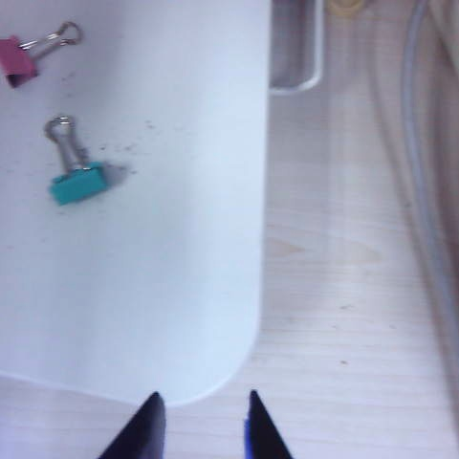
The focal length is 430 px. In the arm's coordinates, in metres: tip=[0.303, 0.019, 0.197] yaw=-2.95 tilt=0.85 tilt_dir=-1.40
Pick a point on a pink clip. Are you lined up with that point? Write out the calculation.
Pink clip: at (10, 56)
Spot straight below the gripper: (227, 379)
Gap right in the image ≈ -0.122 m
Gap up in the image ≈ 0.162 m
Image right, in the arm's axes = (cos(yaw), sin(yaw)) = (cos(-2.95), sin(-2.95)) = (-0.982, -0.190)
Image up, in the arm's axes = (-sin(yaw), cos(yaw)) = (0.190, -0.982)
Move = gap right × image right + gap up × image up = -0.122 × (-0.982, -0.190) + 0.162 × (0.190, -0.982) = (0.151, -0.136) m
Goal = tip + move = (0.303, 0.019) + (0.151, -0.136) = (0.454, -0.117) m
Length of the move = √(0.151² + (-0.136)²) = 0.203 m
Lined up (within 0.02 m)? 0.203 ≥ 0.02, so no
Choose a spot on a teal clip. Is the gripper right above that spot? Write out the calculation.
Teal clip: at (82, 183)
Spot straight below the gripper: (227, 379)
Gap right in the image ≈ -0.075 m
Gap up in the image ≈ 0.092 m
Image right, in the arm's axes = (cos(yaw), sin(yaw)) = (cos(-2.95), sin(-2.95)) = (-0.982, -0.190)
Image up, in the arm's axes = (-sin(yaw), cos(yaw)) = (0.190, -0.982)
Move = gap right × image right + gap up × image up = -0.075 × (-0.982, -0.190) + 0.092 × (0.190, -0.982) = (0.091, -0.076) m
Goal = tip + move = (0.303, 0.019) + (0.091, -0.076) = (0.394, -0.057) m
Length of the move = √(0.091² + (-0.076)²) = 0.119 m
Lined up (within 0.02 m)? 0.119 ≥ 0.02, so no
